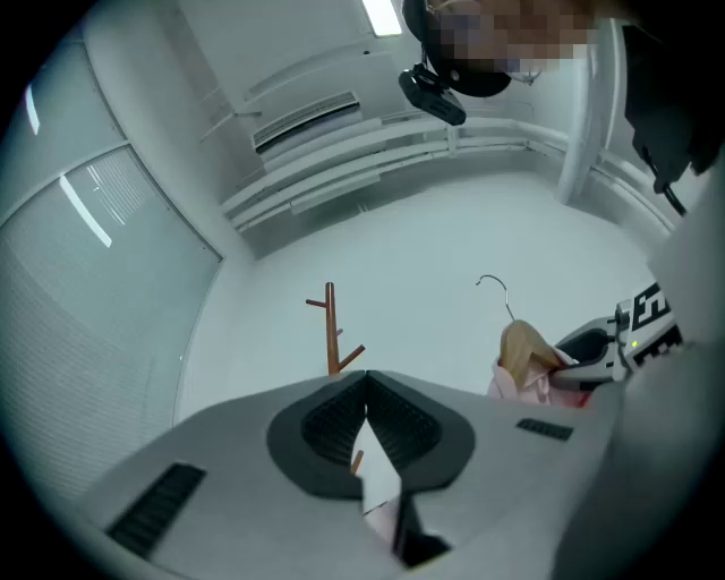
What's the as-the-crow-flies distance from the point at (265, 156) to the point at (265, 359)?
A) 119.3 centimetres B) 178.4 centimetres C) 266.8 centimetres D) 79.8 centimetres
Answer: A
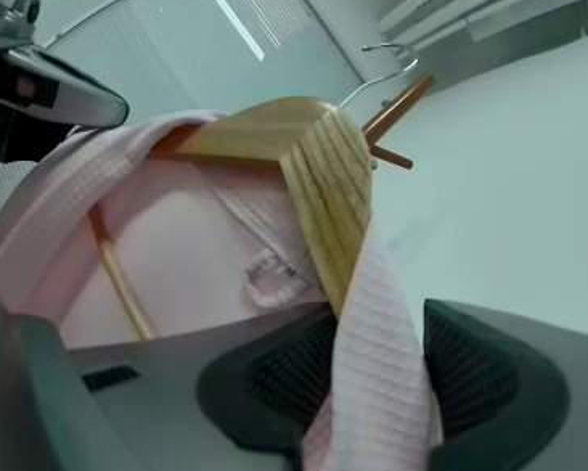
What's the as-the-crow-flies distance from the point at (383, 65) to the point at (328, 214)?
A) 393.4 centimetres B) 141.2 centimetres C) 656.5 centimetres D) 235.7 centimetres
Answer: B
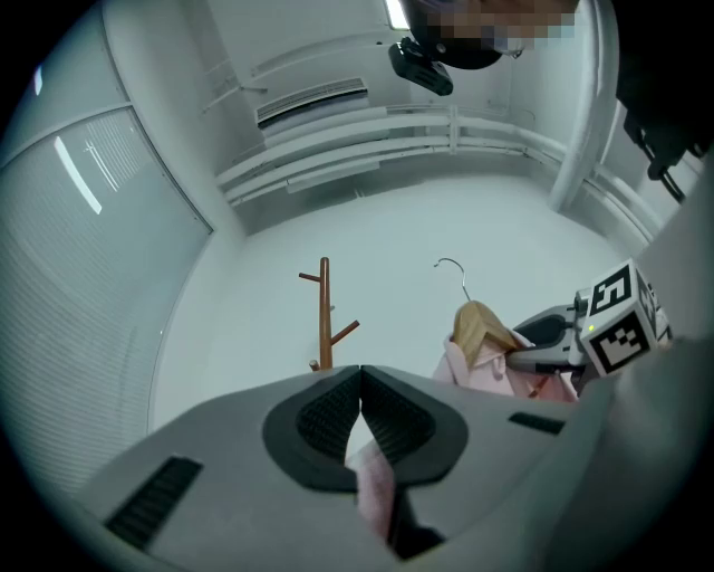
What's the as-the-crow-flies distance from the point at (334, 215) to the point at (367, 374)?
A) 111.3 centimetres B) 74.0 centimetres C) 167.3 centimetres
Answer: A
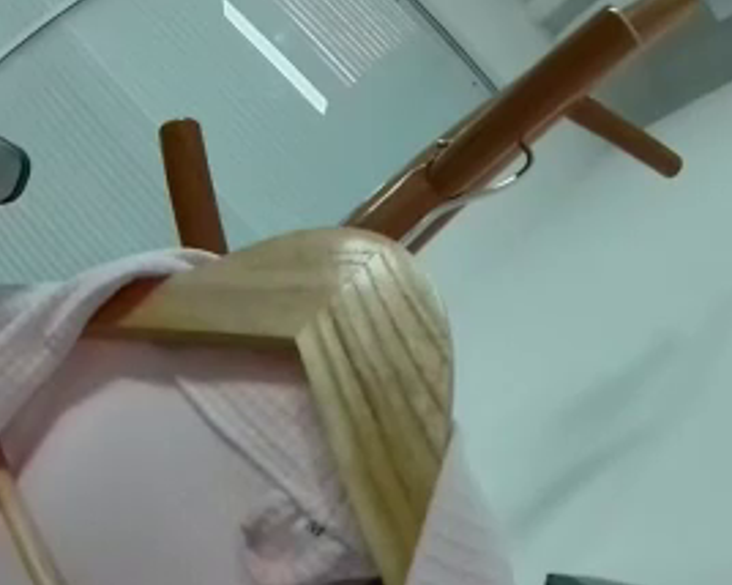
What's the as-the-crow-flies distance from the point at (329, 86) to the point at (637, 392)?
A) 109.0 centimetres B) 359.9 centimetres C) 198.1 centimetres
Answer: A
